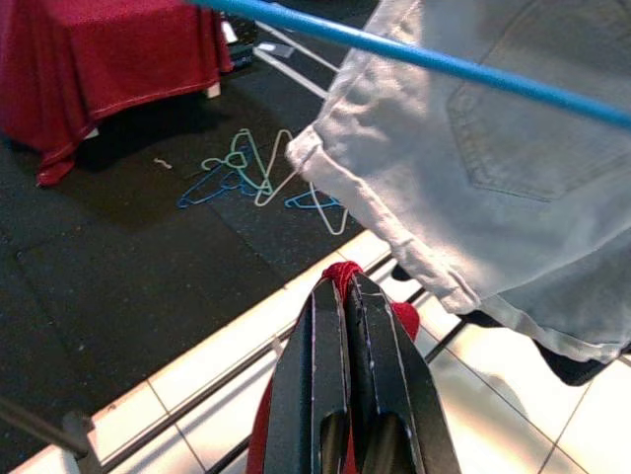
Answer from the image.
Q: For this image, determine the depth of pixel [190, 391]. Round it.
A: The depth is 81 centimetres.
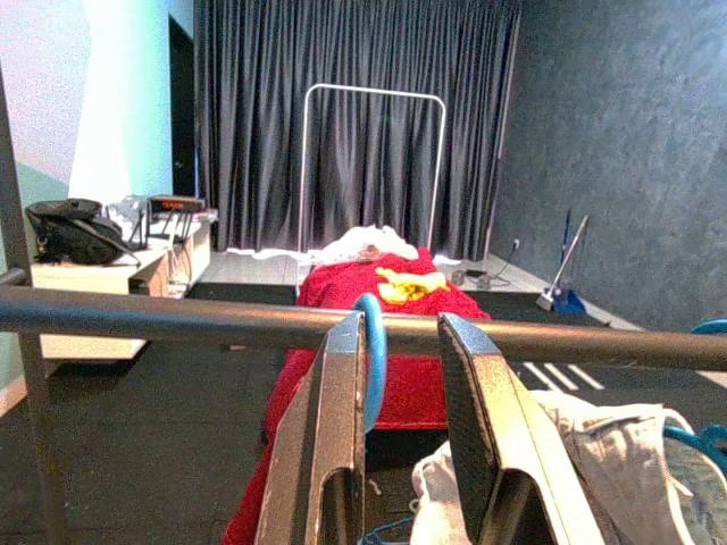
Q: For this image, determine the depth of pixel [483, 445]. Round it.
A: The depth is 7 centimetres.
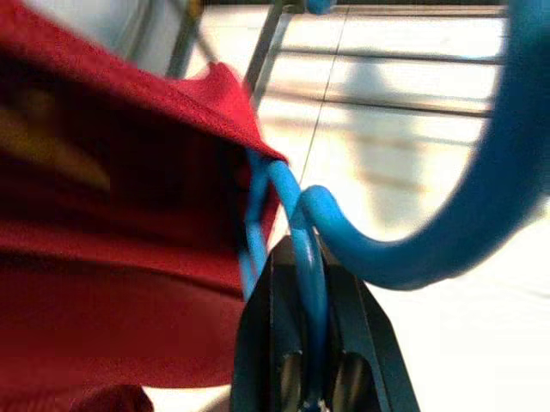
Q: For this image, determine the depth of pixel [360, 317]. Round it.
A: The depth is 7 centimetres.
